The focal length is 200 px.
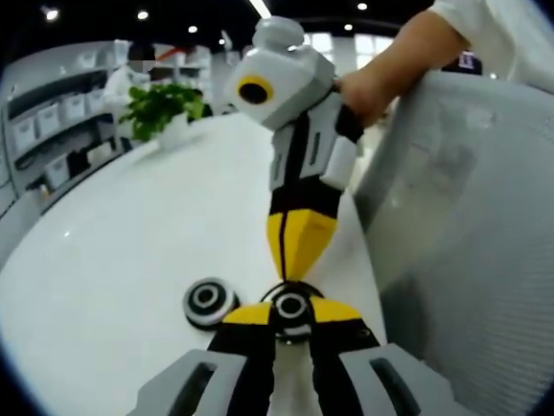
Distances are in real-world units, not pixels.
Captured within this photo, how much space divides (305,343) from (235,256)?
0.356 feet

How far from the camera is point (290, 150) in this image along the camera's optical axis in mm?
158

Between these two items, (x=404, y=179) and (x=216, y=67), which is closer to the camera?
(x=404, y=179)

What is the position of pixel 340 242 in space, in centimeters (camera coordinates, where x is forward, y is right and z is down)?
(19.2, 6.3, 3.5)

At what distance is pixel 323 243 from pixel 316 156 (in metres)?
0.056

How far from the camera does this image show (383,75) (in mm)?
160

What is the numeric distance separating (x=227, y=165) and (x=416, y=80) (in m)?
0.382

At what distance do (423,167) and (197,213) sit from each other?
28.6 cm

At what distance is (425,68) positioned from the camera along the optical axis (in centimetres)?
14.3

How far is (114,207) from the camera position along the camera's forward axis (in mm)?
339

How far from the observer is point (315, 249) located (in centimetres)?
12.3

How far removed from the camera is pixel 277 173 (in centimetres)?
16.4

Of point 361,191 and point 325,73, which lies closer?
point 325,73

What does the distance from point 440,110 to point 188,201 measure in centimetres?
36.0

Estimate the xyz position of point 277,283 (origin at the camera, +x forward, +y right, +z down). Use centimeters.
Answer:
(16.2, 0.0, 6.3)

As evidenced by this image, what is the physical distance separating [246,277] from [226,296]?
0.038 metres

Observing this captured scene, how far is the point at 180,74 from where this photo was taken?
2.633 meters

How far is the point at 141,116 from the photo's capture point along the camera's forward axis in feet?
1.874

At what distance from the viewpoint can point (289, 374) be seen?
0.096 meters

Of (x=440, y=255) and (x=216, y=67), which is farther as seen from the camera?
(x=216, y=67)

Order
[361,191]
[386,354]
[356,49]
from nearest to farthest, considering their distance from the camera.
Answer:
[386,354]
[361,191]
[356,49]

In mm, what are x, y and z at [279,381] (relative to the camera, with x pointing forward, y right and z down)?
(92, 0, 108)

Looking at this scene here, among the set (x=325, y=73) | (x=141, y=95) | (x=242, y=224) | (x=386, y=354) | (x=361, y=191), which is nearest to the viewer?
(x=386, y=354)
